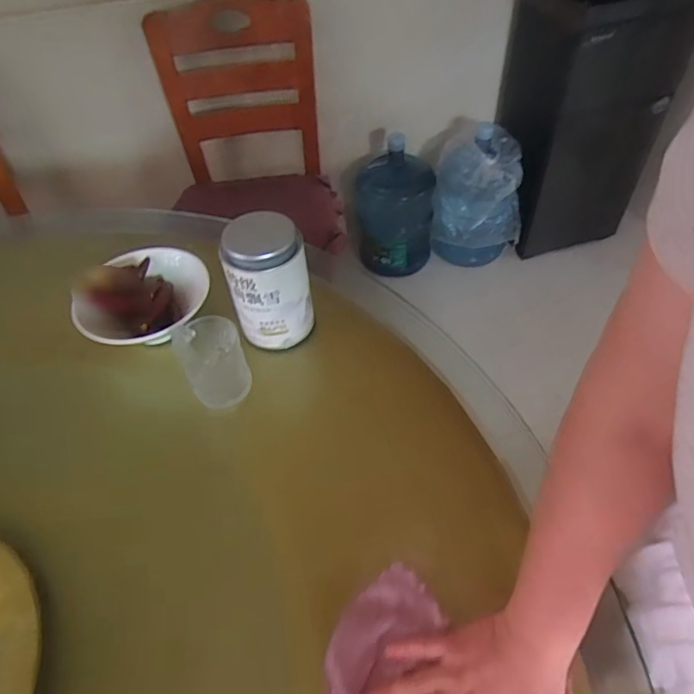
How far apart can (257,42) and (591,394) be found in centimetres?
139.3

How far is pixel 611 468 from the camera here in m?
0.367

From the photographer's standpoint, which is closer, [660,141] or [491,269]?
[660,141]

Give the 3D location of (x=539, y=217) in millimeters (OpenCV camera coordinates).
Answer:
(624, -420, 1654)

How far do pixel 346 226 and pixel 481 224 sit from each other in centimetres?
43.0

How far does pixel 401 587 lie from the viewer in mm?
488

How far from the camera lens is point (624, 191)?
5.585 ft

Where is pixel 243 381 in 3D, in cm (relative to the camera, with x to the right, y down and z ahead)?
(-13.1, 4.4, 64.4)

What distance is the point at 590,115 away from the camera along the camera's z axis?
1.435 m

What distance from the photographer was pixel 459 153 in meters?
1.554

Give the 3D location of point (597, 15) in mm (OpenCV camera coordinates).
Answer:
(641, -849, 1308)

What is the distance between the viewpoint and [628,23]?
1292 millimetres

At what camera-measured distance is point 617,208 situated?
5.703 feet

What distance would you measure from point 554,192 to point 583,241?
29.7 cm

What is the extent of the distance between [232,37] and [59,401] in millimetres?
1125

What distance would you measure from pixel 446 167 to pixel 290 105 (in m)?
0.498

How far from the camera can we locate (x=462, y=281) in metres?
1.839

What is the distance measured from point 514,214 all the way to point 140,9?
121.6 cm

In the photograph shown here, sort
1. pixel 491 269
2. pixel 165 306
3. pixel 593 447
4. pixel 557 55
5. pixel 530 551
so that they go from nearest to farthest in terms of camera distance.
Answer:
pixel 593 447
pixel 530 551
pixel 165 306
pixel 557 55
pixel 491 269

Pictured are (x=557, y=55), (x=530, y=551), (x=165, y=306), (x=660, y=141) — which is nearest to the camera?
(x=530, y=551)

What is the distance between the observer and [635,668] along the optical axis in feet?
1.533

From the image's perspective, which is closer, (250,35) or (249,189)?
(250,35)

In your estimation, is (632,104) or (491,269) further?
(491,269)
